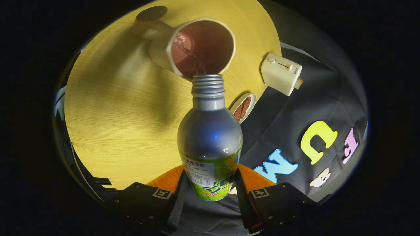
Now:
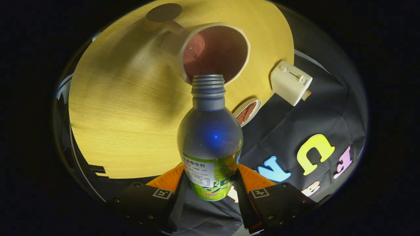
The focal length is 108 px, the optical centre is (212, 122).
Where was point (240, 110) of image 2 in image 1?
[236, 107]
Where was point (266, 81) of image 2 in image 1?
[257, 75]
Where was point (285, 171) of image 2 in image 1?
[292, 163]
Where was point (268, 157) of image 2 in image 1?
[272, 151]
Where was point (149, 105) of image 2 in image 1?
[144, 110]
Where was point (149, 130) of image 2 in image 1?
[148, 136]
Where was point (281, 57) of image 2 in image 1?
[268, 50]
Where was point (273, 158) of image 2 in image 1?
[277, 151]
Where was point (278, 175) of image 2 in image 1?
[285, 168]
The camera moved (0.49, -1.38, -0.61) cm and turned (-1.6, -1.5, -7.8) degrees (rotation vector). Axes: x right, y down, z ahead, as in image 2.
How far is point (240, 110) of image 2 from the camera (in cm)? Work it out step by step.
Same point in image 1: (236, 107)
Lens distortion: small
Without the rotation = (236, 107) rotated by (1.6, 1.5, 7.8) degrees = (241, 107)
Shift in y = 107 - 110 = -3 px, too small to triangulate
Depth by eye ≈ 44.7 cm
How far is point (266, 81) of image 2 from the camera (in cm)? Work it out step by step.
Same point in image 1: (257, 75)
Lens distortion: too large to triangulate
Depth by eye ≈ 43.6 cm
